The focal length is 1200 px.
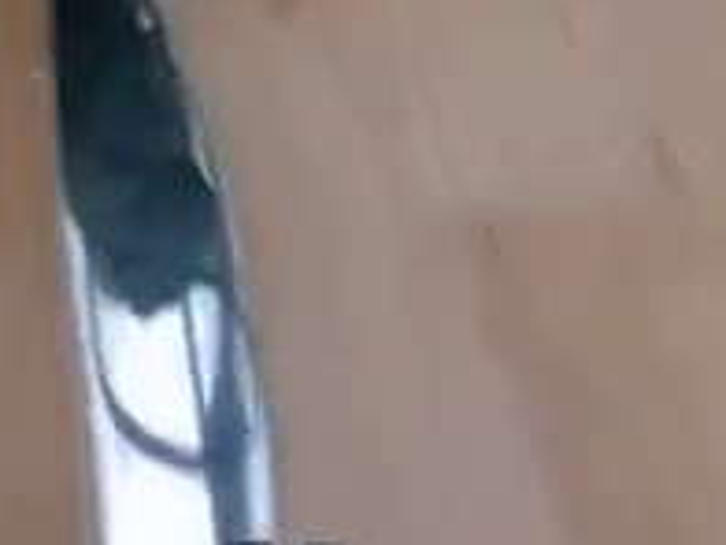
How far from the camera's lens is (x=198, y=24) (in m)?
0.153

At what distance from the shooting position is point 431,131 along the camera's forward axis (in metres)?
0.146

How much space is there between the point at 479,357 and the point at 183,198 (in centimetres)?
3.7

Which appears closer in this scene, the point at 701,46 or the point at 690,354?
the point at 690,354

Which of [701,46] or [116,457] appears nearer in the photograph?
[116,457]

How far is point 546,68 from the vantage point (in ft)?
0.507

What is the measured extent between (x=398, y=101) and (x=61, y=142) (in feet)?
0.133

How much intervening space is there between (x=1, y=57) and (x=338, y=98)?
0.136ft

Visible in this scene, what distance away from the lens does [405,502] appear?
4.57 inches

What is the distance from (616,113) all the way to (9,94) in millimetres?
72

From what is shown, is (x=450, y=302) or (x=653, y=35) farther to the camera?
(x=653, y=35)

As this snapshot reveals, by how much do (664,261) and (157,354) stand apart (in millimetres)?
57

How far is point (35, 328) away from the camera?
0.402 ft

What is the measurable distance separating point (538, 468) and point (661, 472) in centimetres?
1.2

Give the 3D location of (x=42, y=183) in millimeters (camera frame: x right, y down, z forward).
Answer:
(-37, -10, 135)

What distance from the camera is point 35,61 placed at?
146 mm

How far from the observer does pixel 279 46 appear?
15.2cm

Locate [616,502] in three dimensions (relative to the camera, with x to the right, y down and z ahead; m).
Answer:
(0.024, 0.022, 0.118)

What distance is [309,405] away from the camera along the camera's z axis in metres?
0.121

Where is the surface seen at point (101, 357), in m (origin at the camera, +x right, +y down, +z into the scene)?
(-0.027, 0.009, 0.121)

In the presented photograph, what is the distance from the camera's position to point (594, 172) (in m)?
0.145
